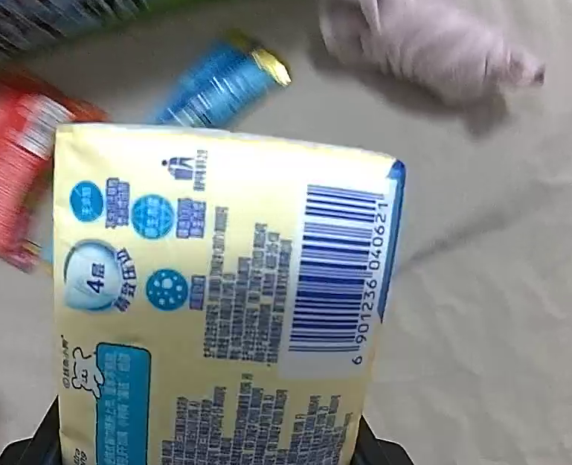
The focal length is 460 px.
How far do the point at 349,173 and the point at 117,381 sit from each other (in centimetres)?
5.6

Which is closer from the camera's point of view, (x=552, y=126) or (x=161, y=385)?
(x=161, y=385)

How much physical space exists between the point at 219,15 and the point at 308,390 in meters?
0.206

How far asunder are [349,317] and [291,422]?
0.076ft

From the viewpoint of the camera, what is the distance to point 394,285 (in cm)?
21.0

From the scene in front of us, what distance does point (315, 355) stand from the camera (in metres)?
0.081

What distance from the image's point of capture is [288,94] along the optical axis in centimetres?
21.9

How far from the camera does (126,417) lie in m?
0.078

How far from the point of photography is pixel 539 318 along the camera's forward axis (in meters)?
0.208

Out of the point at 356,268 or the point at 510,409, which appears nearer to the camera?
the point at 356,268

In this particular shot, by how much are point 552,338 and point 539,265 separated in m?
0.038

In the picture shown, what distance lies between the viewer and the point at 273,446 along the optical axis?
83 mm

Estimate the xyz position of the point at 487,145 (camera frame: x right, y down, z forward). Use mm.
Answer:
(102, -45, 213)

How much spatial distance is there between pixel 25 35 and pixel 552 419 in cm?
36.0

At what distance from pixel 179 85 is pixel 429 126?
0.126 m

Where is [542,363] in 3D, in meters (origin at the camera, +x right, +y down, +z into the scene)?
(0.137, 0.062, 0.206)

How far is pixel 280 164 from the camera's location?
0.248 ft

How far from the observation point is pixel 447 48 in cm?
20.9

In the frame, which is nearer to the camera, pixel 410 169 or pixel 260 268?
pixel 260 268

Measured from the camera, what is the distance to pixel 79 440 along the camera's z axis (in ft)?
0.254

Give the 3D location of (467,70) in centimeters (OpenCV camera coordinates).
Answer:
(9.5, -8.3, 21.2)
